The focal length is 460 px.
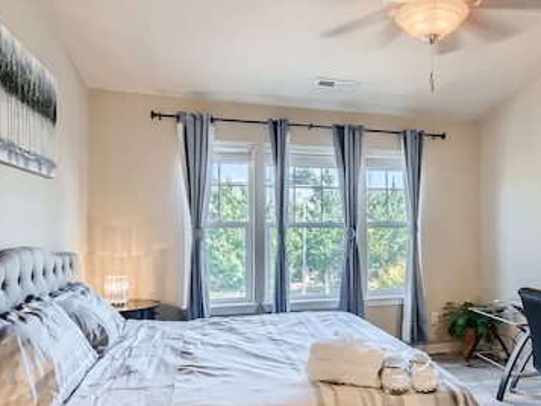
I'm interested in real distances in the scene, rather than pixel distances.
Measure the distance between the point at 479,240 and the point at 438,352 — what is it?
129cm

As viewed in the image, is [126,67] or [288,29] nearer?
[288,29]

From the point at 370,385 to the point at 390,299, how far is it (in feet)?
9.50

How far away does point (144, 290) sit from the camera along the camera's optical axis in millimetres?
4267

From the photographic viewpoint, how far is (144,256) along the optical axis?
4.29 m

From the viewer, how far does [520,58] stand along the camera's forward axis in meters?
3.55

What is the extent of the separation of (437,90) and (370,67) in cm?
80

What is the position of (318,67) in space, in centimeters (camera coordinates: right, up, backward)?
(42, 109, -382)

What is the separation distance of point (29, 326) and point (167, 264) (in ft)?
7.38

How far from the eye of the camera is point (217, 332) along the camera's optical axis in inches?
118

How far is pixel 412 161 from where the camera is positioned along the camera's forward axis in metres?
4.60

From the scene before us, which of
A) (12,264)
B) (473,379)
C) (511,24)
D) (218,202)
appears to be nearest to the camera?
(12,264)

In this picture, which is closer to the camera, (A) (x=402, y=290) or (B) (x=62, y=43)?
(B) (x=62, y=43)

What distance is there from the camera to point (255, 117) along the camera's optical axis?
178 inches

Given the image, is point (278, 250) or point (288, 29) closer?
point (288, 29)

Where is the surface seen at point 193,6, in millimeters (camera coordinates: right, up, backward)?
(-455, 1237, -3174)

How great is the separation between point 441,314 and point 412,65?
254 cm

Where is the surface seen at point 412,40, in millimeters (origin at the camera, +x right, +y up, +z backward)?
(1076, 1214, -3396)

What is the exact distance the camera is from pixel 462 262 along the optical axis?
4.68m

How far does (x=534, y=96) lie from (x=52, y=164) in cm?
383

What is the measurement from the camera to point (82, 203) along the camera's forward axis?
13.3 ft

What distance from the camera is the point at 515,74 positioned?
382 cm

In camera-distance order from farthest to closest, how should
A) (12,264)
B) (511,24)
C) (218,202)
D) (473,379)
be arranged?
(218,202)
(473,379)
(511,24)
(12,264)
